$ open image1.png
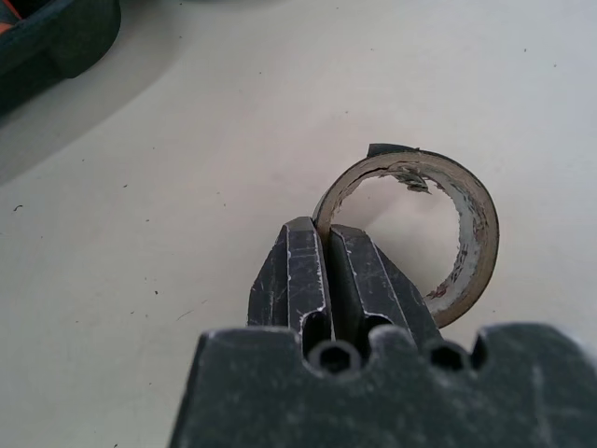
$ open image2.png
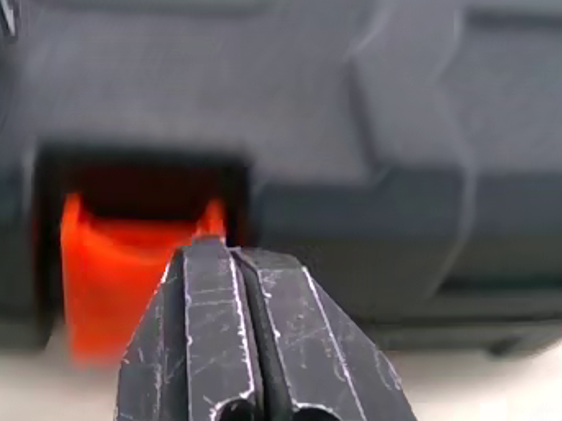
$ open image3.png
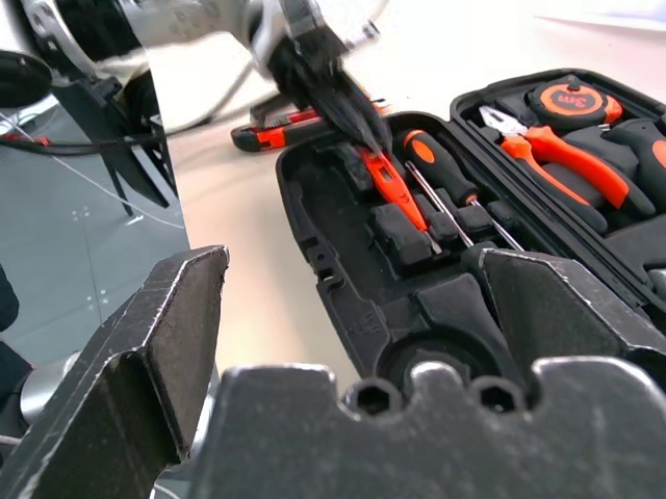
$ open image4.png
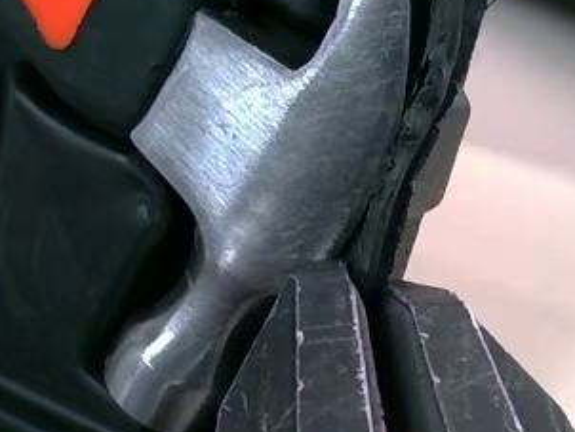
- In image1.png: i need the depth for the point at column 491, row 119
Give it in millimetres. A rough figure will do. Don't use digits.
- one hundred thirty-three millimetres
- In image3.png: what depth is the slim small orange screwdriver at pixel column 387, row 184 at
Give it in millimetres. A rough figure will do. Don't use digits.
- two hundred eighty-eight millimetres
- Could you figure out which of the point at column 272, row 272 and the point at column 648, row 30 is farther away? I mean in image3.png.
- the point at column 648, row 30
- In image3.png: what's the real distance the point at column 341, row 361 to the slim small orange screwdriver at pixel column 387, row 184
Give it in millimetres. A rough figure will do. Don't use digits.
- one hundred twenty-seven millimetres
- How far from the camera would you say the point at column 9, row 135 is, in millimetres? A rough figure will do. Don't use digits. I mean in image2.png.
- one hundred five millimetres
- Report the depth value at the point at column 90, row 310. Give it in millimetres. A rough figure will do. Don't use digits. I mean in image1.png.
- one hundred ten millimetres
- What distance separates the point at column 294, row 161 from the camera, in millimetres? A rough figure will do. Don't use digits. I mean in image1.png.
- one hundred twenty-four millimetres
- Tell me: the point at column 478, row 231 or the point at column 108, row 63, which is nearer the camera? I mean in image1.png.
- the point at column 478, row 231
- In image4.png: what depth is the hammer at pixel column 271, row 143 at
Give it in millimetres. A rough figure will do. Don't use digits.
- eighty-two millimetres
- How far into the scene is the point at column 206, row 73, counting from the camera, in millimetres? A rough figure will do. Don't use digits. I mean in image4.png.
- eighty-three millimetres
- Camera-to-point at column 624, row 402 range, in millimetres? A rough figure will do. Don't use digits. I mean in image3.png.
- forty-eight millimetres
